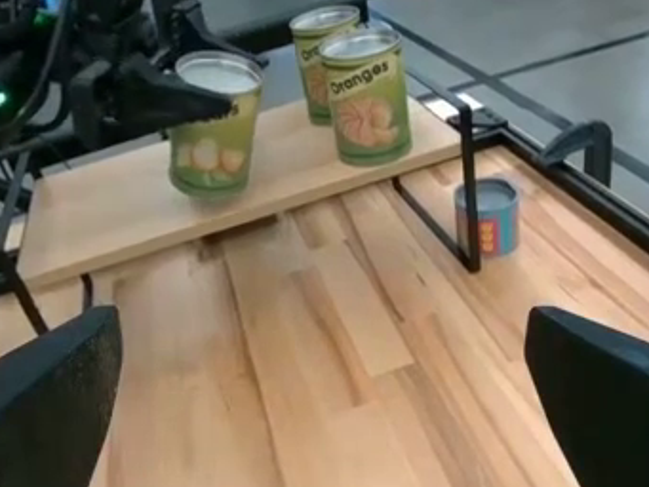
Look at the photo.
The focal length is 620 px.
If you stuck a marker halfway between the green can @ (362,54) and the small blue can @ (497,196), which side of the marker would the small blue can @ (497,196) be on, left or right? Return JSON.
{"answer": "right"}

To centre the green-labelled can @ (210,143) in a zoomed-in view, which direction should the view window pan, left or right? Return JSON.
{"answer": "left"}

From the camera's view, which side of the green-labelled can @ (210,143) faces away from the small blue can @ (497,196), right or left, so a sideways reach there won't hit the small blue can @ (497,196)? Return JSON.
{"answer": "left"}

